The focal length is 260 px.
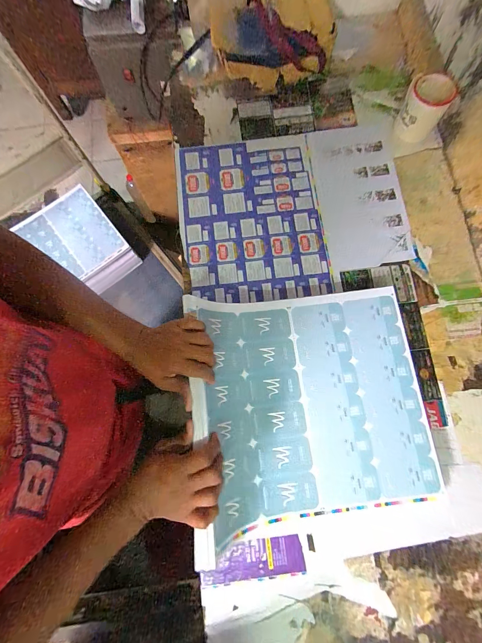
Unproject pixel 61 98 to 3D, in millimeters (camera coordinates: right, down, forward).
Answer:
(-1129, -1405, 1651)

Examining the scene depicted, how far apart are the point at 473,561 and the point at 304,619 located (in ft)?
0.981

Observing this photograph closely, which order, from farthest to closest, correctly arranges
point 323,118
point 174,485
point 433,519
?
point 323,118, point 433,519, point 174,485

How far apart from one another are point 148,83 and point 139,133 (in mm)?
172

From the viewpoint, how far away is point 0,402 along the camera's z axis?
0.242 metres

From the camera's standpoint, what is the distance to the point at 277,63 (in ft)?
2.066

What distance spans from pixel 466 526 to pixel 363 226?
58.2cm

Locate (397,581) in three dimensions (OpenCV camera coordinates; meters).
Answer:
(0.259, 0.429, 0.433)

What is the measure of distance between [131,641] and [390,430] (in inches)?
24.02

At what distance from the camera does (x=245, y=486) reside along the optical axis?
405 millimetres

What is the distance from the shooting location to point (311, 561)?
43.7 cm

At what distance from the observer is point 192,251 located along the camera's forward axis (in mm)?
564

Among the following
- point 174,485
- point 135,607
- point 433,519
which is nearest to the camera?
point 174,485

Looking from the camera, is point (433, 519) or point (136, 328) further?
point (433, 519)

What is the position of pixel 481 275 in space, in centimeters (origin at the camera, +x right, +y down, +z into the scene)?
(49.5, -9.4, 53.9)

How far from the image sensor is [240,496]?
1.307 ft

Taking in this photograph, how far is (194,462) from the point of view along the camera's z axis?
33.7 cm

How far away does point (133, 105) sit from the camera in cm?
87.2

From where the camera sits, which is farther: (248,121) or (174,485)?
(248,121)

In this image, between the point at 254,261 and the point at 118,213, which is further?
the point at 118,213

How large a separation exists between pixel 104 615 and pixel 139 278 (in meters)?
1.104

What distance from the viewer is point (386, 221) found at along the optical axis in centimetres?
56.6

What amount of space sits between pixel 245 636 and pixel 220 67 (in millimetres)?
1128
